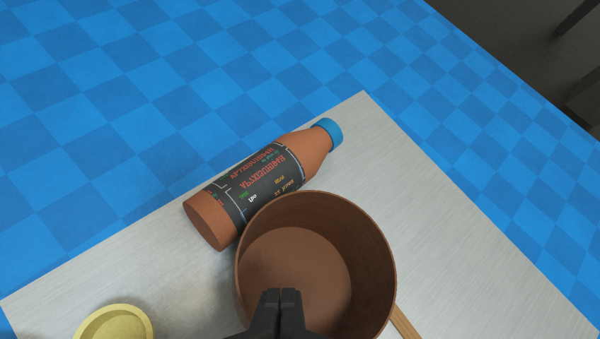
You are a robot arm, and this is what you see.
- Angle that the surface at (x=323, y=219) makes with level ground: 87°
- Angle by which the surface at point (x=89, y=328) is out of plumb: 4°
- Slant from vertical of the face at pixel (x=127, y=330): 90°
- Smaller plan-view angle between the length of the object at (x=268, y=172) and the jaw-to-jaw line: 44°
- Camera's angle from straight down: 31°
